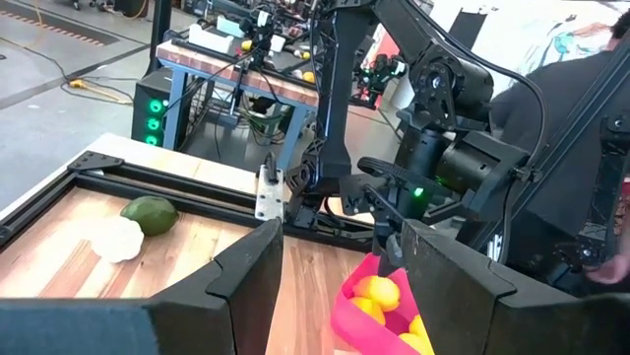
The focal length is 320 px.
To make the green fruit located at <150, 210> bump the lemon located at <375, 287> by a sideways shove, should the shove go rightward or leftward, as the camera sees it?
rightward
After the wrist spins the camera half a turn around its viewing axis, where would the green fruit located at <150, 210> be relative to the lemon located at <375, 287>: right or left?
right
